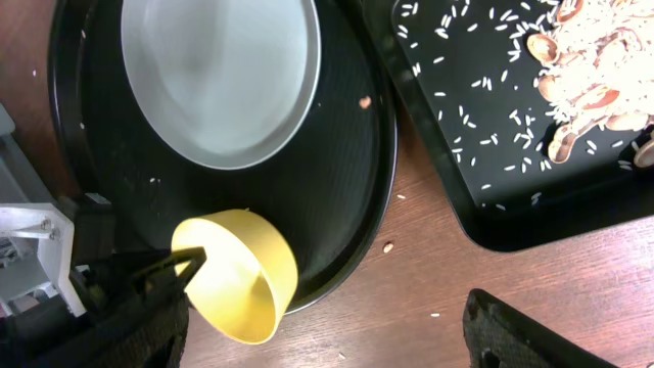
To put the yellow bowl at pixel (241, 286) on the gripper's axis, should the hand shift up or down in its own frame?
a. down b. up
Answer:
a. down
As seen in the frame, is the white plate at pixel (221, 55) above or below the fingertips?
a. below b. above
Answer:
b. above
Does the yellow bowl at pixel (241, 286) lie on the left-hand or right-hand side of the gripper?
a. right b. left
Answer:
b. left
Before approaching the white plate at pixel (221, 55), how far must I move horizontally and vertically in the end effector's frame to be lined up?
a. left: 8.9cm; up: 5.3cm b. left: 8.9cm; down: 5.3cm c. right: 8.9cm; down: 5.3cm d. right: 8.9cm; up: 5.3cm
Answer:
a. left: 8.9cm; up: 5.3cm
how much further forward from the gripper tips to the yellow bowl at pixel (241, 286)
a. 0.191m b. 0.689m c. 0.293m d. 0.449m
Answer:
a. 0.191m
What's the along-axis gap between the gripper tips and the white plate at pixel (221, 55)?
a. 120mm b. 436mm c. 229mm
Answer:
c. 229mm
